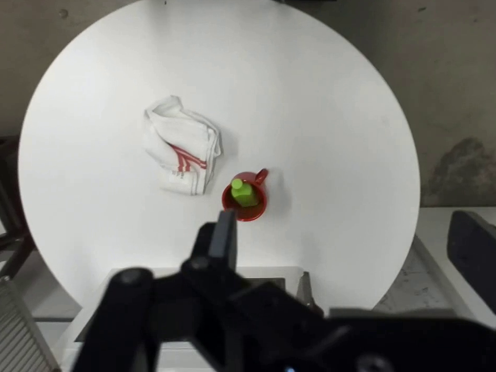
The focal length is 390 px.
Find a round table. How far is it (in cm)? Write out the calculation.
Pixel: (331, 124)
Opposite edges: (20, 185), (410, 131)
Span in pixels = √((410 − 20)² + (185 − 131)²) = 394 px
True span ≈ 63.1 cm
Depth = focal length × true span ÷ span in pixels = 390 × 63.1 ÷ 394 = 62.5 cm
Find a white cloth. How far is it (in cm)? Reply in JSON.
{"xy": [184, 138], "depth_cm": 55.8}
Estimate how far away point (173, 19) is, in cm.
53.0
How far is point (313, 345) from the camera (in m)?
0.08
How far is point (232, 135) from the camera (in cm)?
58.4
